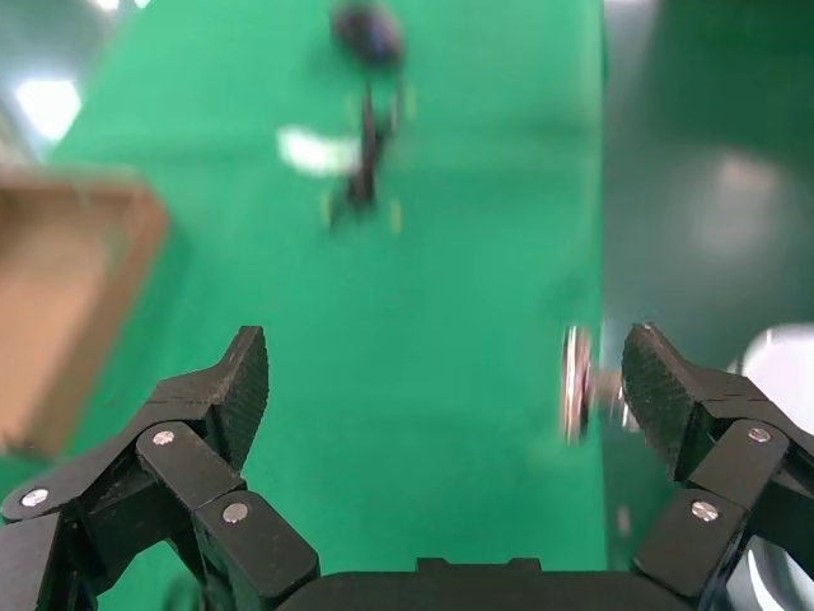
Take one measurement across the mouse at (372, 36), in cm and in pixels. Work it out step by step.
True size ≈ 7.6 cm
Opposite edges: (333, 36), (402, 36)
Size in the image = 402 - 333 = 69 px
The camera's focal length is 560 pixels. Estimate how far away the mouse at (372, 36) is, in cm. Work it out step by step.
Distance = focal length * true size / size in the image = 560 * 7.6 / 69 = 61.7 cm
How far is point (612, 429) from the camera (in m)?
0.39
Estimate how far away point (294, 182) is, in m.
0.53
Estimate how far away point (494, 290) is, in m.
0.45
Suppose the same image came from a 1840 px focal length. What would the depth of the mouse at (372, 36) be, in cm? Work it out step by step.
Distance = focal length * true size / size in the image = 1840 * 7.6 / 69 = 202.7 cm
